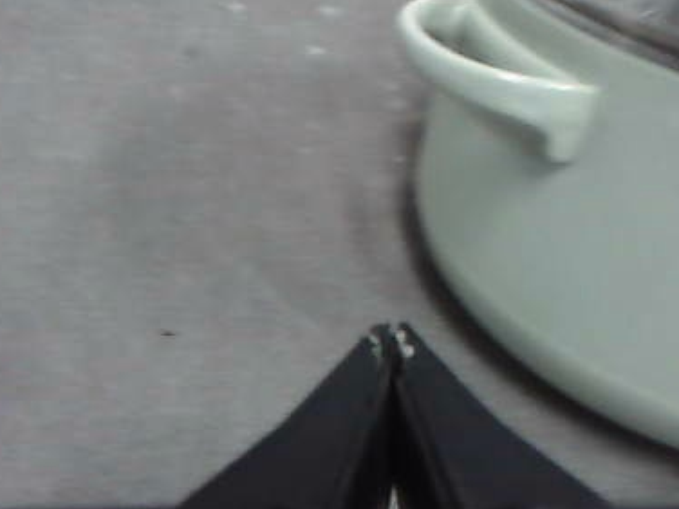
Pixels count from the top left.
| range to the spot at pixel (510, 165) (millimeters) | 250 |
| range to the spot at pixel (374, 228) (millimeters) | 364 |
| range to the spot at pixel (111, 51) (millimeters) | 481 |
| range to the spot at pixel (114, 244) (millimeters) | 337 |
